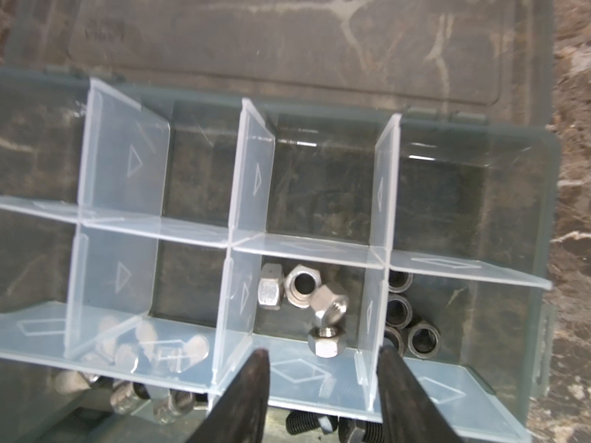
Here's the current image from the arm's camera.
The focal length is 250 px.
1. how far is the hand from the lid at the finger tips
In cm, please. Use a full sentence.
The distance separating the lid from the fingertips is 18.6 cm.
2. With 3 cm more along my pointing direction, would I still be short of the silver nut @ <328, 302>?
Yep.
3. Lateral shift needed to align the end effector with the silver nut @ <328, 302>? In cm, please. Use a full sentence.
Laterally, the silver nut @ <328, 302> lies away from the gripper tips by 0.2 cm right.
